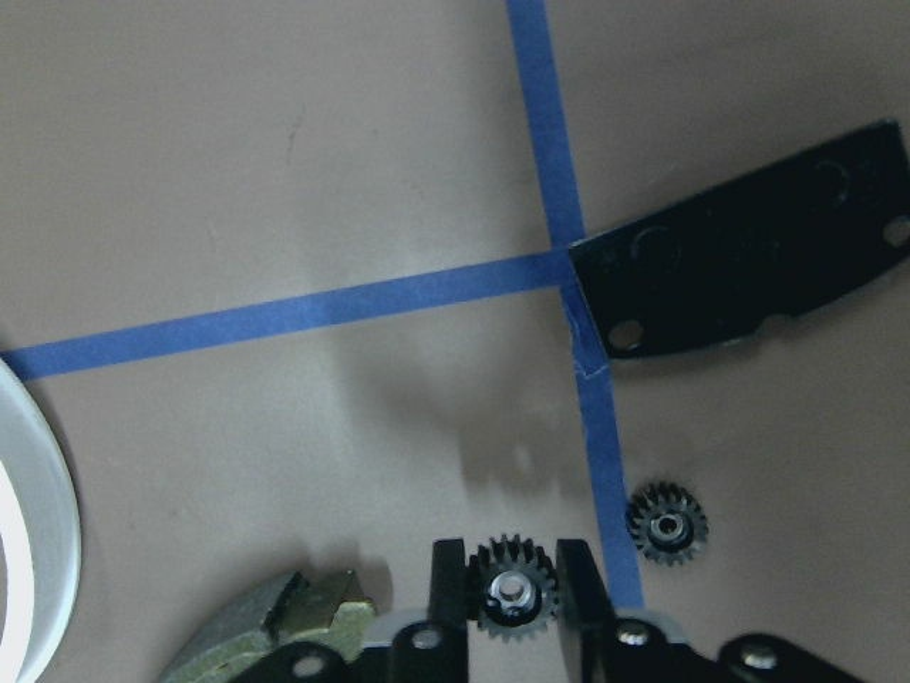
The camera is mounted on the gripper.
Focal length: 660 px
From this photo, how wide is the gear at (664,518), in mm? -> It measures about 21 mm.
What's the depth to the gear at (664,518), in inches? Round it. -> The camera is 7 in from the gear at (664,518).
